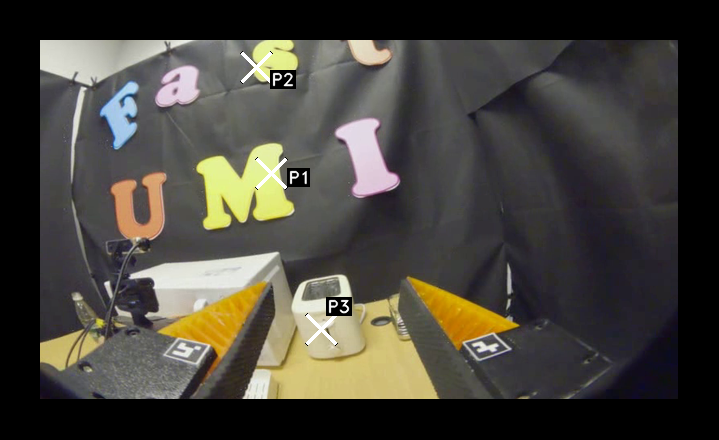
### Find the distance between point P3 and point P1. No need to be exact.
64cm

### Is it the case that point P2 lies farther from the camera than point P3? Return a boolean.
true

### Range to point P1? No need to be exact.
88cm

